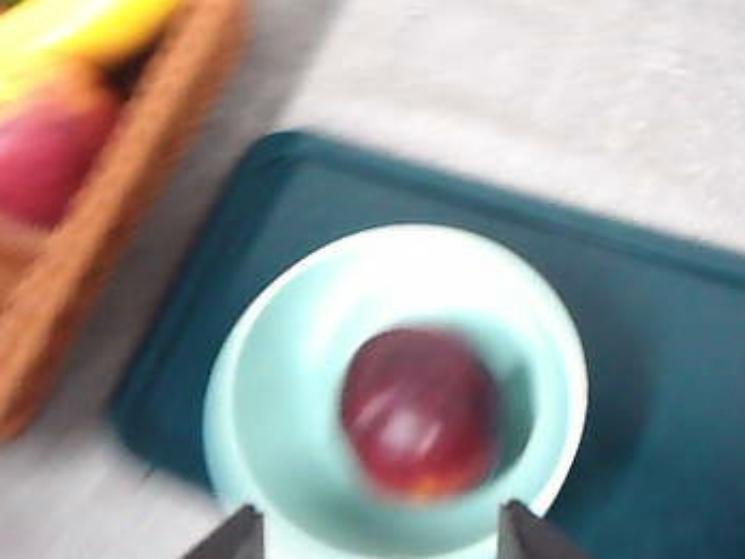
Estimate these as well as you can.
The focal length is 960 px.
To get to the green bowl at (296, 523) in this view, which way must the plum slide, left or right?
left
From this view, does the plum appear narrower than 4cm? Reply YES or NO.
NO.
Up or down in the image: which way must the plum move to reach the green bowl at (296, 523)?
down
